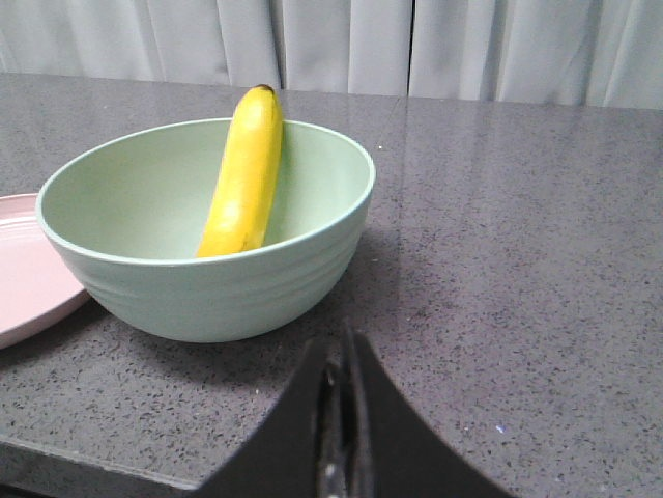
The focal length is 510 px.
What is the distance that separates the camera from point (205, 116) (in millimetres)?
705

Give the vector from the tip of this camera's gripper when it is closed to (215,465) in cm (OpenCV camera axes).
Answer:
(-5.9, 8.2, 14.0)

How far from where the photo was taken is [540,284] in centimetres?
37.4

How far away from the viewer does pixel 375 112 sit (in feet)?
2.314

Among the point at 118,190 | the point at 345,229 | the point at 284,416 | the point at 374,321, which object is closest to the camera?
the point at 284,416

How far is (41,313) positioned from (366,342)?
0.909 ft

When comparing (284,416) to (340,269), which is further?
(340,269)

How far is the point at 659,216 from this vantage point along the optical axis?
454 mm

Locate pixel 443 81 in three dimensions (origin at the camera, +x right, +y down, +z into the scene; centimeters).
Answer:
(16.8, -22.6, 74.4)

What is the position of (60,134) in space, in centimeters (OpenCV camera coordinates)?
(-34.2, -13.1, 65.7)

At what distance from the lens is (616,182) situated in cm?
51.1

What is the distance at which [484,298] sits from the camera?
1.189ft

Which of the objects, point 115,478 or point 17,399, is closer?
point 115,478

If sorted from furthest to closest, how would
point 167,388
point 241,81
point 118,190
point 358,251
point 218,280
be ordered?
point 241,81 → point 358,251 → point 118,190 → point 167,388 → point 218,280

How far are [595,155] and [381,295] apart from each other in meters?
0.352

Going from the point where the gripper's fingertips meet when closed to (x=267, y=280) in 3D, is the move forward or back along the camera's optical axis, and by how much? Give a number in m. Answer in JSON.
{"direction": "forward", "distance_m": 0.139}

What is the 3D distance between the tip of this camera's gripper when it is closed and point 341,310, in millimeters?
239

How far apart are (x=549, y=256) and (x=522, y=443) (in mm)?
183

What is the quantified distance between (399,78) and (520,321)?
50.8 centimetres

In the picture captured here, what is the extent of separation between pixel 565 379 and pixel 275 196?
0.237 metres

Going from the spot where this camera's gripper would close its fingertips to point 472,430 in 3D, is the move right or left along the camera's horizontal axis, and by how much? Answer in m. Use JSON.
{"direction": "right", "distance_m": 0.073}

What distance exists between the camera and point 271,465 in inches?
2.68

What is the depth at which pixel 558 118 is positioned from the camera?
0.666m

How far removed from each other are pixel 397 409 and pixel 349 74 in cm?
74.2

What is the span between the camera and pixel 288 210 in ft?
1.330

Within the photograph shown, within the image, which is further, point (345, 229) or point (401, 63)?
point (401, 63)

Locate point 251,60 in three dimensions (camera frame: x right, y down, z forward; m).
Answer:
(-0.119, -0.273, 0.795)
